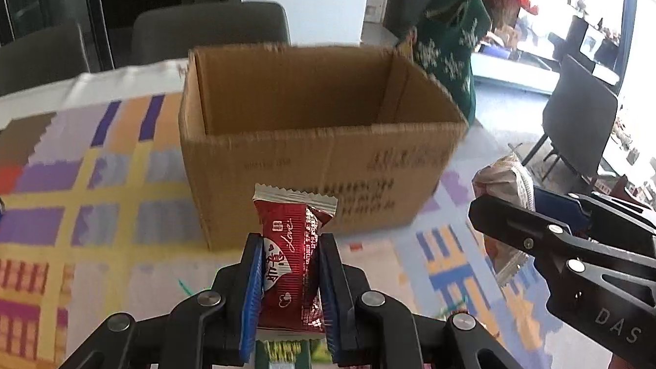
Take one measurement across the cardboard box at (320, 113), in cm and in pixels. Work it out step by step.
Real size ≈ 19.6 cm
Edges: (313, 47), (335, 232)
Apparent size = √((335 − 313)² + (232 − 47)²) = 186 px
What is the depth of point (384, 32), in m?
3.13
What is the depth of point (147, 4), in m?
2.67
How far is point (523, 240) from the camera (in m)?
0.10
